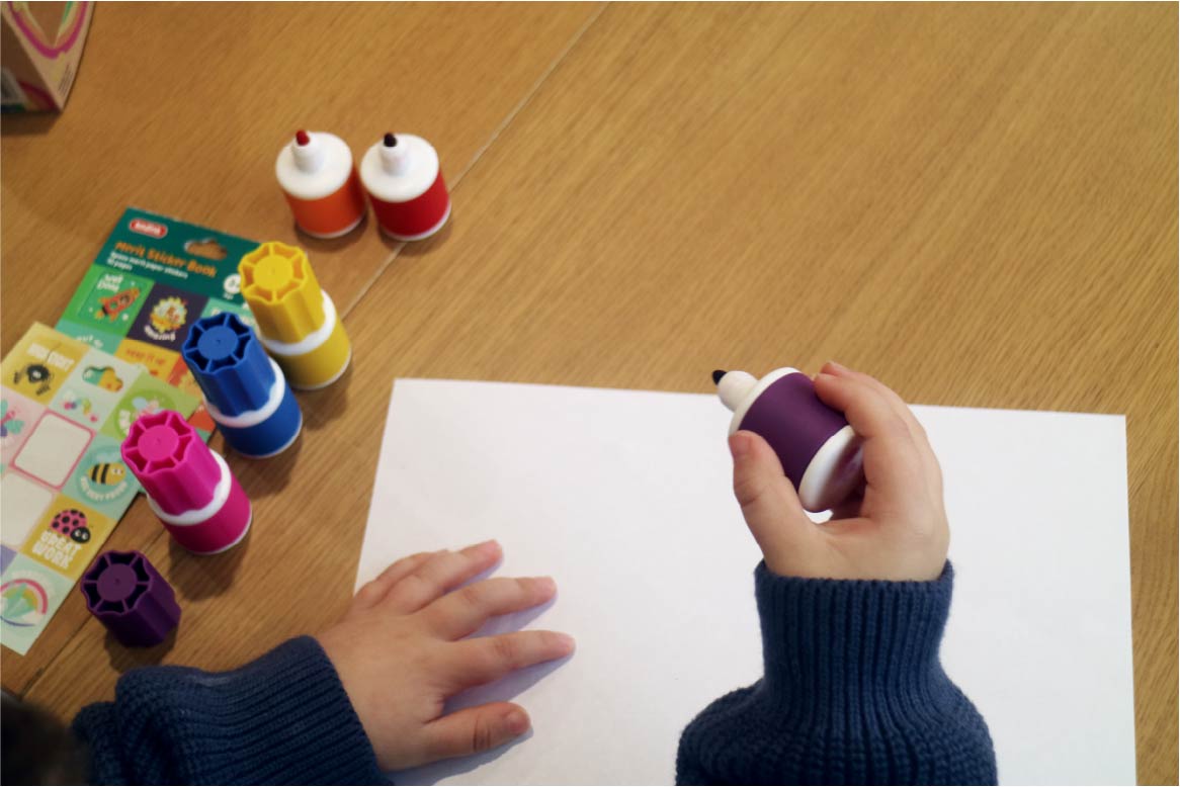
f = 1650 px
Q: Range to the pink marker at pixel (186, 484)?
A: 25 inches
Q: Confirm or deny: the yellow marker at pixel (293, 316) is wider than 0.8 inches. Answer yes or no.
A: Yes
Q: I want to know how far the pink marker at pixel (186, 484) is from the purple marker at pixel (796, 432).
A: 9 inches
Q: What does the ribbed knit cuff at pixel (853, 643) measure across?
A: 2 inches
Q: Determine whether the blue marker at pixel (242, 386) is wider than 0.5 inches. Answer yes or no.
A: Yes
